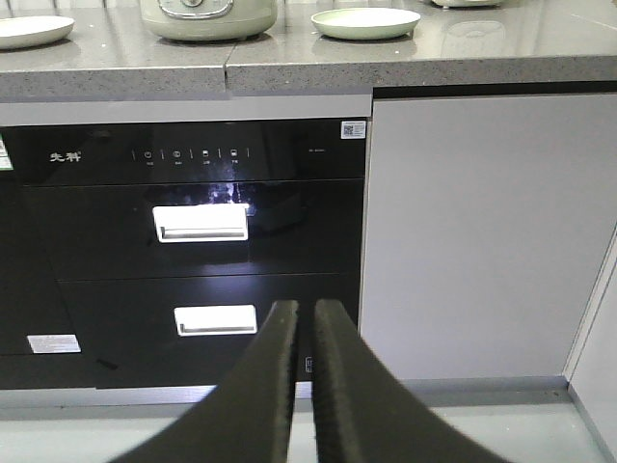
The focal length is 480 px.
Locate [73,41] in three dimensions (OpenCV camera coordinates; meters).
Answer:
(-0.421, -0.315, 0.866)

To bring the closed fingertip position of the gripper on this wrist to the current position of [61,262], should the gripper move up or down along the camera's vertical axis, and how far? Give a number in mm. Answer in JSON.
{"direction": "down", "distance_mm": 54}

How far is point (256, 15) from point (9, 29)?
1.623ft

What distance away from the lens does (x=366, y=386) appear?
80 millimetres

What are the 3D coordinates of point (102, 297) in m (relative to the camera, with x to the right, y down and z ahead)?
(-0.407, 0.158, 0.953)

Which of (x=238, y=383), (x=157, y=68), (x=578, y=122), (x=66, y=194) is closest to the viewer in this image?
(x=238, y=383)

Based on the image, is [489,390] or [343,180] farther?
[489,390]

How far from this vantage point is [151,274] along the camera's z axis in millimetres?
924

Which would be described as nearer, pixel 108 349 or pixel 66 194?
pixel 66 194

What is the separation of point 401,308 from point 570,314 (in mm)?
346

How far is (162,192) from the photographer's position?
82.9cm

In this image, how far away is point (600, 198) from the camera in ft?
2.77

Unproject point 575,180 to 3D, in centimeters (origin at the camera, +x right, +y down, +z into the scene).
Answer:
(45.2, -6.3, 82.5)

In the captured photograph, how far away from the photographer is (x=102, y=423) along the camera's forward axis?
1.14m

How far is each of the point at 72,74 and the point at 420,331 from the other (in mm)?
798

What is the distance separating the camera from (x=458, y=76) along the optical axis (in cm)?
72.3

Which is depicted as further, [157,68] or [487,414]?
[487,414]

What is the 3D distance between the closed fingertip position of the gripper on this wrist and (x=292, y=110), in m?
0.67

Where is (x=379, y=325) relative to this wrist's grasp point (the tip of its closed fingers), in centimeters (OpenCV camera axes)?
(14.7, 19.6, 88.8)

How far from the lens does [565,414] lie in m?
1.13

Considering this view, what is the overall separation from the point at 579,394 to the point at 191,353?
841 millimetres

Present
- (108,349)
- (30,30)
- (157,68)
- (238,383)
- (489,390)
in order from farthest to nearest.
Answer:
(489,390) → (108,349) → (30,30) → (157,68) → (238,383)

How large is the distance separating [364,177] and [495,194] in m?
0.23

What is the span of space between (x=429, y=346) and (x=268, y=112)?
62.1 cm

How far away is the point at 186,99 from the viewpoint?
2.428 feet

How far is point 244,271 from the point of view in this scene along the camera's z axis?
3.037 ft

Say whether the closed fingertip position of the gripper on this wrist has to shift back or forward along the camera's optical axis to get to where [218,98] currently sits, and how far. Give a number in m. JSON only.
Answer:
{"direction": "forward", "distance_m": 0.622}
